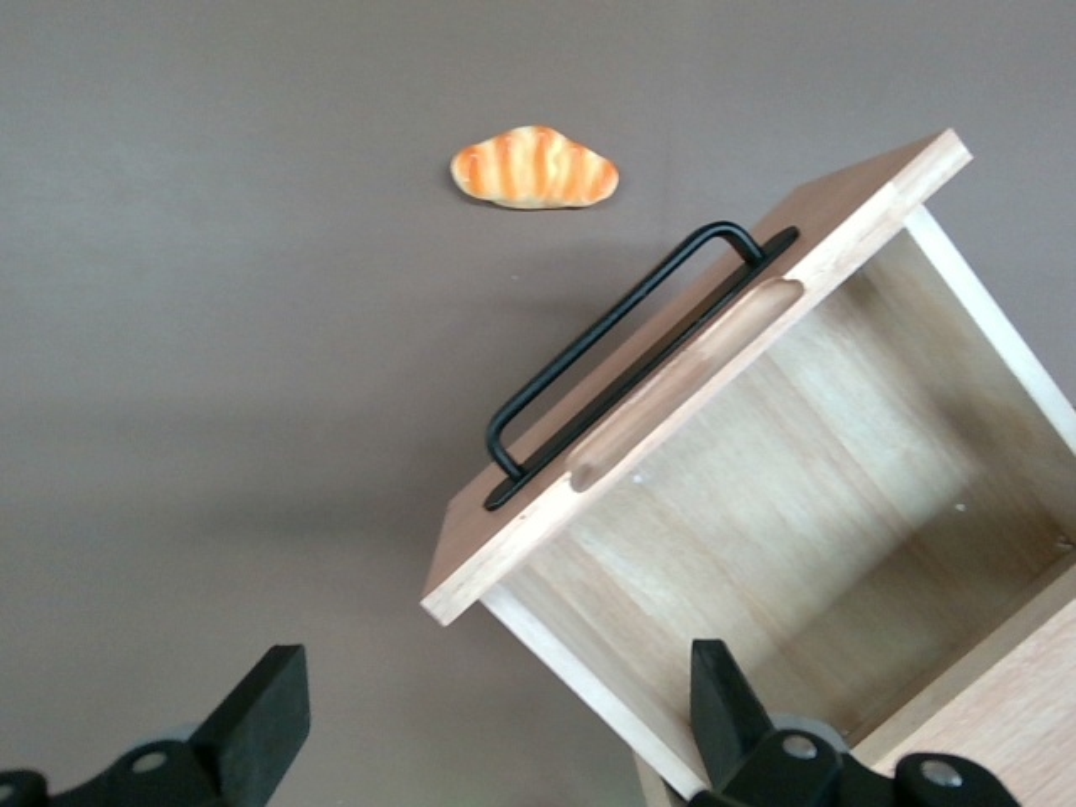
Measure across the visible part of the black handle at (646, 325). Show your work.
True size: about 16.2 cm
Edges: (496, 463), (748, 233)
Size in pixels = sqrt((748 - 496)^2 + (463 - 233)^2) = 341 px
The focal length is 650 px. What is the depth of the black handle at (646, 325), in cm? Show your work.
Distance = focal length * true size / size in pixels = 650 * 16.2 / 341 = 30.9 cm
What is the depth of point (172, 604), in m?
0.599
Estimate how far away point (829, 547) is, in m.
0.410
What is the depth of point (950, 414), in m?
0.392
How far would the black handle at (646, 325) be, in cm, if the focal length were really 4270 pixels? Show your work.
Distance = focal length * true size / size in pixels = 4270 * 16.2 / 341 = 202.9 cm
